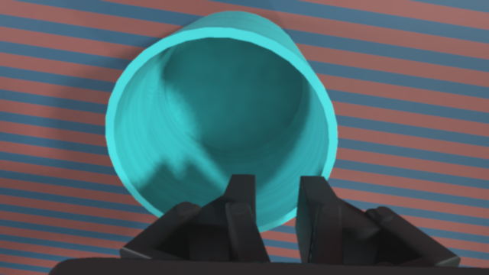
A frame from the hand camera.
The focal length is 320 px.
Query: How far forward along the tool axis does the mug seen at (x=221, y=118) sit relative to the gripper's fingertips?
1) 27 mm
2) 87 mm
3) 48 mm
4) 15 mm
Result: 2) 87 mm
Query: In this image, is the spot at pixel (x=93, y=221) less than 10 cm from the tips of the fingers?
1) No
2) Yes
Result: 1) No
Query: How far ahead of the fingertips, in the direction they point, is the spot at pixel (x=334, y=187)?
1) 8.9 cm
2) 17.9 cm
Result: 1) 8.9 cm
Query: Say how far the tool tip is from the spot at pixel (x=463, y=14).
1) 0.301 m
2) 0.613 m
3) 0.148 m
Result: 3) 0.148 m
